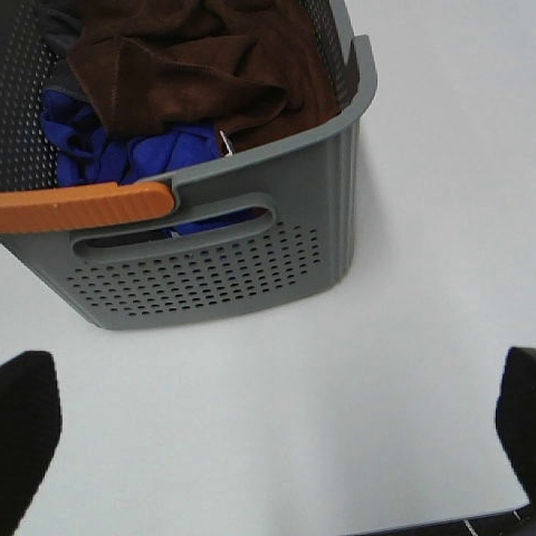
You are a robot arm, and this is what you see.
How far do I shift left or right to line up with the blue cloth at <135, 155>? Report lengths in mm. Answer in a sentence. The left-right offset of the blue cloth at <135, 155> with respect to the end effector is 115 millimeters to the left.
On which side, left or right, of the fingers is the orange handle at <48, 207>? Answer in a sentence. With the gripper as reference, the orange handle at <48, 207> sits to the left.
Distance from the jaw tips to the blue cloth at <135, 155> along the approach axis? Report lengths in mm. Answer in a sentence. The approach-axis offset between the TCP and the blue cloth at <135, 155> is 357 millimeters.
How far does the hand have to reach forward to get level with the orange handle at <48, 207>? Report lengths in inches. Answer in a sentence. Along the tool axis, the orange handle at <48, 207> sits beyond the tool tip by 6.7 inches.
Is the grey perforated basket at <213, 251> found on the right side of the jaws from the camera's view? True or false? False.
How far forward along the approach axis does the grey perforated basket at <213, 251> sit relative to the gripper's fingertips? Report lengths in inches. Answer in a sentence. The remaining forward travel before the fingers are even with the grey perforated basket at <213, 251> is 8.9 inches.
